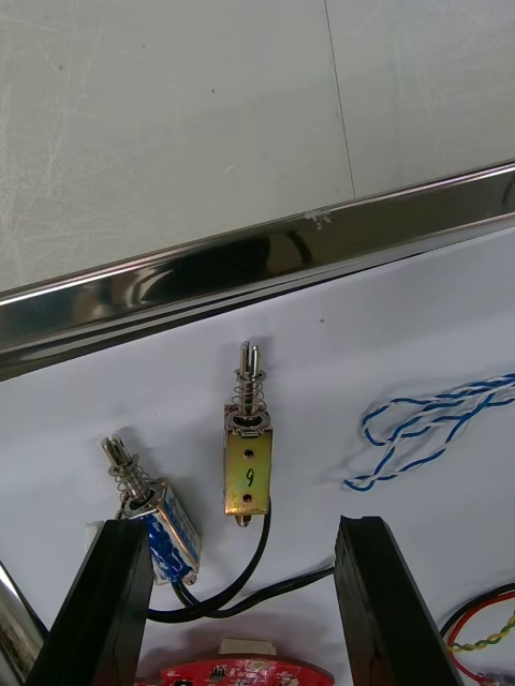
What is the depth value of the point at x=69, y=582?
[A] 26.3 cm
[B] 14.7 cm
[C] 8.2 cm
B
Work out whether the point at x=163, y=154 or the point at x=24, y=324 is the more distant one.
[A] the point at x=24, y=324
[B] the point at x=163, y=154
B
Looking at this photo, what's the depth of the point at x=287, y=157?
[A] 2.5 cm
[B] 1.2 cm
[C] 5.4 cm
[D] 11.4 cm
D
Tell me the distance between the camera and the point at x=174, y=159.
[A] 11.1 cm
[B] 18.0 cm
A
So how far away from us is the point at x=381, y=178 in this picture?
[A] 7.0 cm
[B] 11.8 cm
B
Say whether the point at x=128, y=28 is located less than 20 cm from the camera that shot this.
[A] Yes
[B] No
A
